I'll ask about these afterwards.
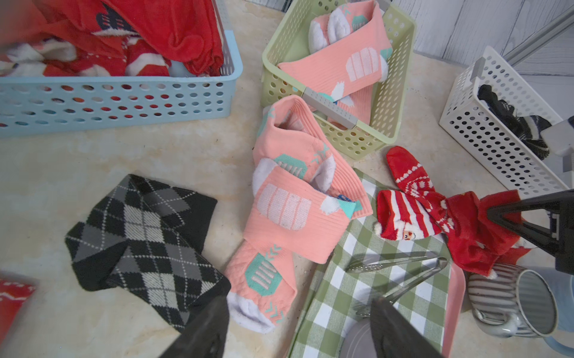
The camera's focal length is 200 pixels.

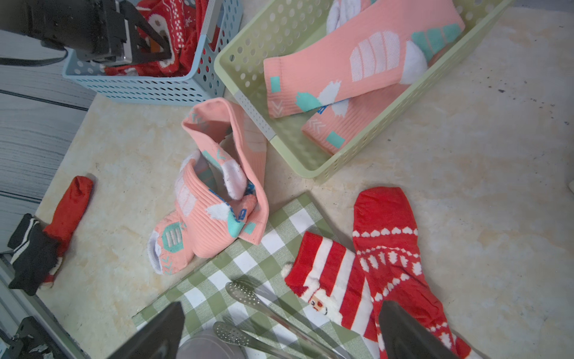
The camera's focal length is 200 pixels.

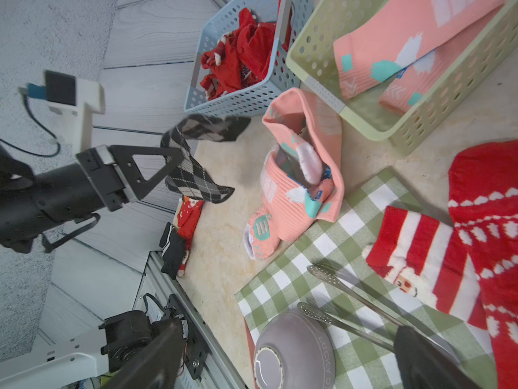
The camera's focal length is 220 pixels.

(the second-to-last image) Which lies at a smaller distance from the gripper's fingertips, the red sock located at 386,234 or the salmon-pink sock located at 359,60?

The red sock

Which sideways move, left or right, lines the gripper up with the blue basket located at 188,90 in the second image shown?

Left

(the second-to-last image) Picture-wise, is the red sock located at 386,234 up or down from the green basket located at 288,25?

Down

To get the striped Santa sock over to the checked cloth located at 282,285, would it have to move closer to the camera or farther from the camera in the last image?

Farther

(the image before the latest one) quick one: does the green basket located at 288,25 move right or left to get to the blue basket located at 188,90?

Left

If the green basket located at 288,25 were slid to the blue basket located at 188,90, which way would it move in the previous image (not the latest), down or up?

Down

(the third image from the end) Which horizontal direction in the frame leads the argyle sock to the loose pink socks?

Right

